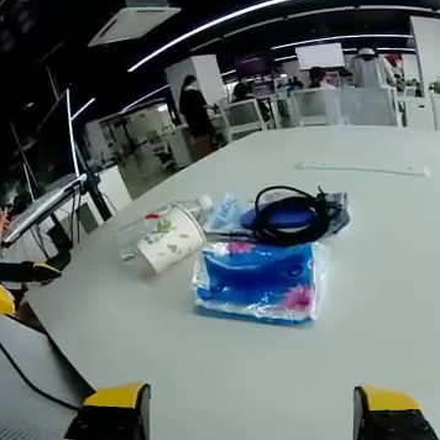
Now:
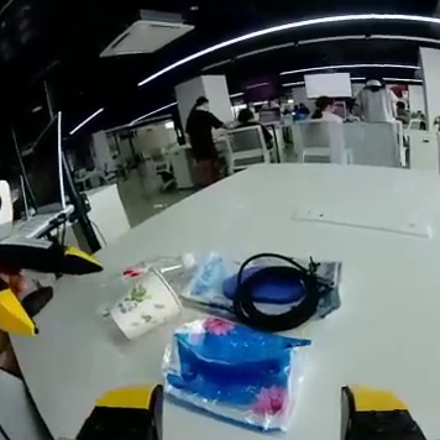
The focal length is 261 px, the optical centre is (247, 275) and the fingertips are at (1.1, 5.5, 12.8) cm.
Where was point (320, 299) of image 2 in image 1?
[331, 220]
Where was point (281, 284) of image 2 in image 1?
[294, 212]
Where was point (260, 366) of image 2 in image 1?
[284, 265]
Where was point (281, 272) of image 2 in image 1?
[292, 202]
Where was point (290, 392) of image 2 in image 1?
[315, 286]
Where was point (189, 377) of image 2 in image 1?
[217, 290]
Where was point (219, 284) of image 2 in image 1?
[236, 219]
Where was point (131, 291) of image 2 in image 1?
[156, 225]
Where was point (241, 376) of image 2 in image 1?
[266, 281]
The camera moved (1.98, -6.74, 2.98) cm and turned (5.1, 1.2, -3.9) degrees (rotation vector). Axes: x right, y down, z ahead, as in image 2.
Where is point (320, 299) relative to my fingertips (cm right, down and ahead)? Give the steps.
Same point in image 1: (331, 220)
Lens distortion: too large to triangulate
Depth by eye ≈ 30.8 cm
Right of the camera ≈ 8.9 cm
Down from the camera ≈ 2.9 cm
From the fingertips = (right, down, depth) − fingertips = (8.9, 2.9, 30.8) − (1.1, 5.5, 12.8) = (7.8, -2.6, 18.0) cm
Between the fingers? no
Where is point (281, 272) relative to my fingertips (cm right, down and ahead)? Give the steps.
Same point in image 1: (292, 202)
Lens distortion: too large to triangulate
Depth by eye ≈ 35.3 cm
Right of the camera = (x − centre x) × depth ÷ focal length = (281 − 247) × 35.3 ÷ 261 = 4.6 cm
Down from the camera = (y − centre y) × depth ÷ focal length = (272 − 275) × 35.3 ÷ 261 = -0.4 cm
From the fingertips = (right, down, depth) − fingertips = (4.6, -0.4, 35.3) − (1.1, 5.5, 12.8) = (3.5, -5.9, 22.5) cm
Between the fingers? no
